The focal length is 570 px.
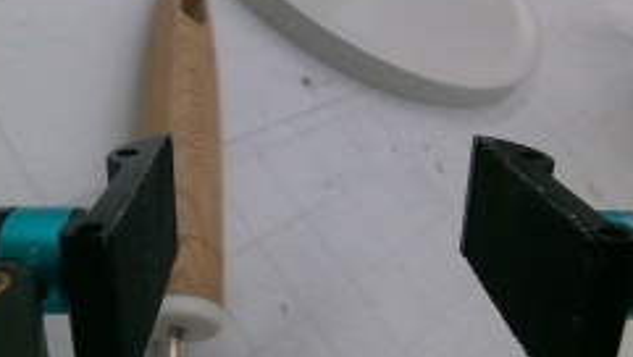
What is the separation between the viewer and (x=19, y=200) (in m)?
0.131

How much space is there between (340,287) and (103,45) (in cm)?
10.2

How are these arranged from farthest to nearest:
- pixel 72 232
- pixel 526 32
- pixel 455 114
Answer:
1. pixel 526 32
2. pixel 455 114
3. pixel 72 232

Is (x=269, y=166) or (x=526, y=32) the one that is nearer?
(x=269, y=166)

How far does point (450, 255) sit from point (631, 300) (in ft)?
0.399

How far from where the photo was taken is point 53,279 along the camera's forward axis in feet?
0.233

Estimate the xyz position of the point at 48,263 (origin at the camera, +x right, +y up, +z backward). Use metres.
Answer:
(-0.034, -0.011, -0.071)

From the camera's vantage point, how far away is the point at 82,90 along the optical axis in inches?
6.16

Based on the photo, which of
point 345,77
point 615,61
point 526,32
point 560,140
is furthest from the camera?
point 615,61

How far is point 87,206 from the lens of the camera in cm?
13.9

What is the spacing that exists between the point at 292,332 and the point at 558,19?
11.96 inches

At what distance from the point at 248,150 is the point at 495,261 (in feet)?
0.315

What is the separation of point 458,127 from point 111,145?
147 mm

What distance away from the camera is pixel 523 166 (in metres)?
0.092

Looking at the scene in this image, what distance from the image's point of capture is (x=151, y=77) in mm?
161

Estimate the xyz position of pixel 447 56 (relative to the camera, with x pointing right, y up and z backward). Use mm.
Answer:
(56, 52, -247)

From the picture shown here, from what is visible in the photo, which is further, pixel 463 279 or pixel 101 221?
pixel 463 279

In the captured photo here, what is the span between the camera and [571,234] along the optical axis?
0.076 m

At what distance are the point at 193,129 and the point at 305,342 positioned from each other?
6.2 centimetres

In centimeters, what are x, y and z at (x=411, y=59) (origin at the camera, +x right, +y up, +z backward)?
(3.7, 4.8, -23.0)

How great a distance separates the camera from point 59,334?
102 millimetres

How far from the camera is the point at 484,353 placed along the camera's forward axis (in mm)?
181

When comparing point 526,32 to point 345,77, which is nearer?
point 345,77
